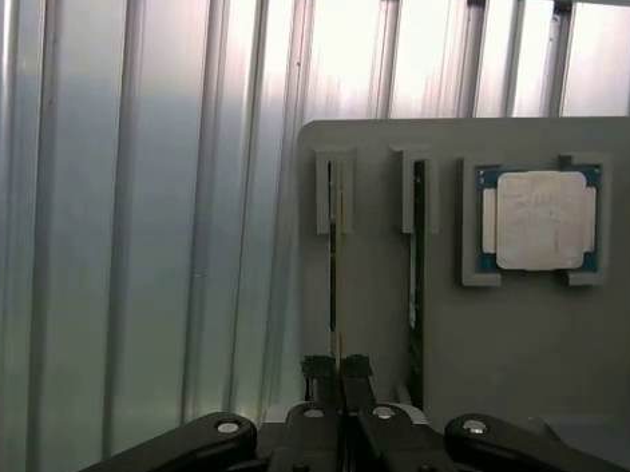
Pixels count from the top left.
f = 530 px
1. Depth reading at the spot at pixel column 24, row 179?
about 10.0 inches
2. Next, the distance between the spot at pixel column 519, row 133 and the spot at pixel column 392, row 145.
about 2.3 inches
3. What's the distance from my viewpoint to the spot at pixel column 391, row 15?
about 9.6 inches
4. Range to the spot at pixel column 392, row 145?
about 9.5 inches
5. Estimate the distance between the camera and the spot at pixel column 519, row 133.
about 9.4 inches
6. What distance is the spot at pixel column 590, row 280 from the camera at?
about 9.3 inches
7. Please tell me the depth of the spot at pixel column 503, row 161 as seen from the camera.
about 9.3 inches
